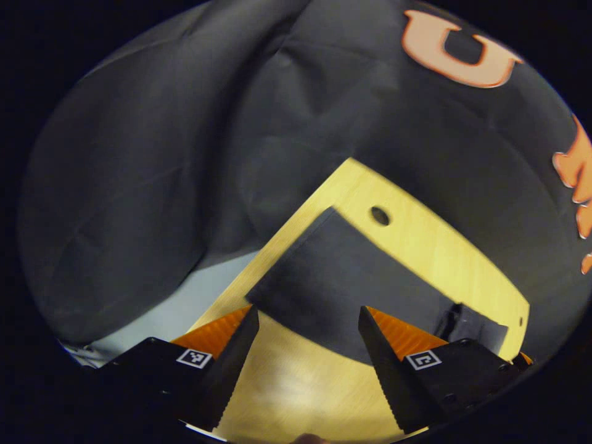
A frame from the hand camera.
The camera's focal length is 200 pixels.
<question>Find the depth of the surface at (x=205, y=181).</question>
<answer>That's 51.6 centimetres.</answer>
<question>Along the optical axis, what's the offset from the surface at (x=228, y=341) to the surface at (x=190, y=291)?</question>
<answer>Roughly 80.2 centimetres farther from the camera.</answer>
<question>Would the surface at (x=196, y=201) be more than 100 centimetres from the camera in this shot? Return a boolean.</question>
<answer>false</answer>
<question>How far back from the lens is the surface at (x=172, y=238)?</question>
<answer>I'd estimate 56.6 centimetres.</answer>
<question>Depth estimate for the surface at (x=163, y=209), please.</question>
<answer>It's 45.0 centimetres away.</answer>
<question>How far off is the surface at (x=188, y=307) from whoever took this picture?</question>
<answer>Estimated at 83.7 centimetres.</answer>
